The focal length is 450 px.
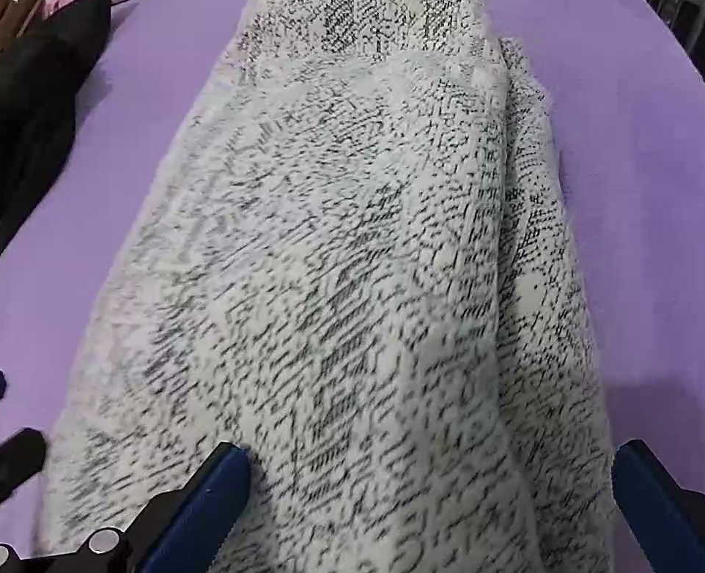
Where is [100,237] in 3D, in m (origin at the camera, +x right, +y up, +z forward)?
(-0.200, 0.041, 0.316)

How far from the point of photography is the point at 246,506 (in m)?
0.09

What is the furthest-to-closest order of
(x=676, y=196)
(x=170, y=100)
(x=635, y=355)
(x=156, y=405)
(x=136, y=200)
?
1. (x=170, y=100)
2. (x=136, y=200)
3. (x=676, y=196)
4. (x=635, y=355)
5. (x=156, y=405)

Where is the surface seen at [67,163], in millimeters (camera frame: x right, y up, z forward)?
(-320, 140, 414)

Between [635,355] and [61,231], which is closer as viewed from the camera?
[635,355]

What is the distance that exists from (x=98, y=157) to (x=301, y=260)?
367 millimetres

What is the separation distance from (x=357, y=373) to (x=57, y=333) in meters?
0.30

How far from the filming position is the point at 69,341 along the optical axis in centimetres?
28.2

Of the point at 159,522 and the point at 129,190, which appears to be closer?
the point at 159,522

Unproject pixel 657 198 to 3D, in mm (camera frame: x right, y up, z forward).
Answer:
(151, 48, 187)

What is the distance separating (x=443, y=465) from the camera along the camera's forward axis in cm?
8.4

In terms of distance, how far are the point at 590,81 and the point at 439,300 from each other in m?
0.28

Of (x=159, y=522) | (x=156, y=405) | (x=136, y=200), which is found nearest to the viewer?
(x=159, y=522)

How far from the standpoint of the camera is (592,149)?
0.22m

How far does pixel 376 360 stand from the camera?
9.6 cm

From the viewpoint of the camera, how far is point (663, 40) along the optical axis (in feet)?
0.93

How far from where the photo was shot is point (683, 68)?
0.26 meters

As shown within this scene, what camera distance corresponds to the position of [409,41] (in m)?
0.20

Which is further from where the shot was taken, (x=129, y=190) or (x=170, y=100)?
(x=170, y=100)

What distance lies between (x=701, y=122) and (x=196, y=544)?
0.34 metres

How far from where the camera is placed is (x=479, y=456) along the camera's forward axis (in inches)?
3.41

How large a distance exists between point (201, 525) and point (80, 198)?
0.36m

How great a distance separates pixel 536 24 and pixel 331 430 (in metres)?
0.38
